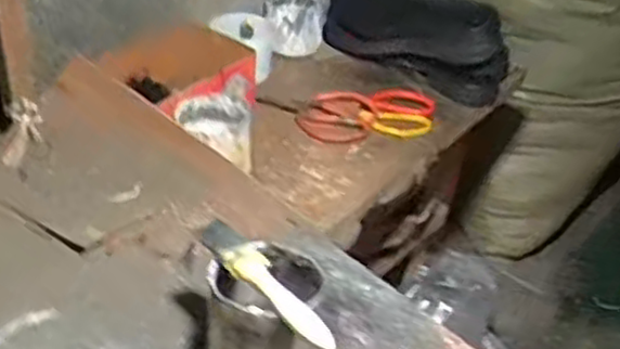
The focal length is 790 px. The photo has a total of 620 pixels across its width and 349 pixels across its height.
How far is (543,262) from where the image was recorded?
1.683 meters

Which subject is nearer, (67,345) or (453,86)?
(67,345)

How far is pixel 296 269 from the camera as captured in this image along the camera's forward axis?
66.1 centimetres

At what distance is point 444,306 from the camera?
124.6cm

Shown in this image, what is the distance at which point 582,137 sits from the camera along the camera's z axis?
1602mm

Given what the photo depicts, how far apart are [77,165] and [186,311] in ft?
0.868

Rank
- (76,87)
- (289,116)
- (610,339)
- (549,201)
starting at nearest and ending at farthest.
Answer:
1. (76,87)
2. (289,116)
3. (610,339)
4. (549,201)

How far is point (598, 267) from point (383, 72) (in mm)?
743

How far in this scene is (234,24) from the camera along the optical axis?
3.663 feet

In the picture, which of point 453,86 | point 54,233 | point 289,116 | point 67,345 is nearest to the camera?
point 67,345

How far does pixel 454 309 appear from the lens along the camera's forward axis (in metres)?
1.273

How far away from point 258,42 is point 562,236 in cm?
85.8

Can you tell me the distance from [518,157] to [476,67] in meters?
0.473

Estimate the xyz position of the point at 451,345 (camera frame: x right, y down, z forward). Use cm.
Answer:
(12.5, 15.1, 69.7)

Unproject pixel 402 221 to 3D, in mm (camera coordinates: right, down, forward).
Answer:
(132, 67, 1126)

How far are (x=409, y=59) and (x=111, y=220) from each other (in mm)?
584

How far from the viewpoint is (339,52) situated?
127.0 cm

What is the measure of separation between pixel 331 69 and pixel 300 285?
60.7cm

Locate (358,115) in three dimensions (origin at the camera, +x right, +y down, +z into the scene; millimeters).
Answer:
(66, -81, 1092)

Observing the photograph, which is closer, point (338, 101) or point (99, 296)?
point (99, 296)

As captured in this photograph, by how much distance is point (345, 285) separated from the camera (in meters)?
0.739

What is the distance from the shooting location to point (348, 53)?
1.276 metres

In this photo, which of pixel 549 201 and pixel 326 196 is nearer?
pixel 326 196
